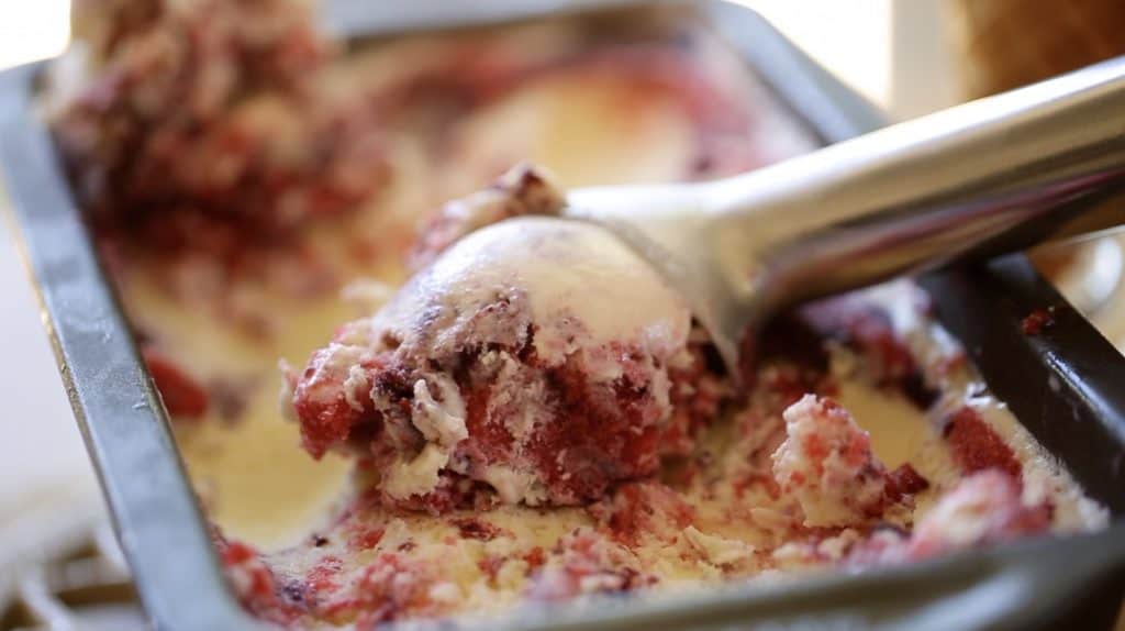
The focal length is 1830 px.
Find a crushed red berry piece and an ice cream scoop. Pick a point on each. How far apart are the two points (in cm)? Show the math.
Crushed red berry piece: pixel (979, 444), depth ≈ 28.8 cm
Ice cream scoop: pixel (510, 372), depth ≈ 28.0 cm
Gap across the image ≈ 7.5 cm
Depth gap = 28.8 − 28.0 = 0.8 cm
Distance = √(gap across the image² + depth gap²) = √(7.5² + 0.8²) = 7.5 cm
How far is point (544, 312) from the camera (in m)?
0.284
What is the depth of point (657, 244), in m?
0.303
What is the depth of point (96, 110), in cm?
37.8
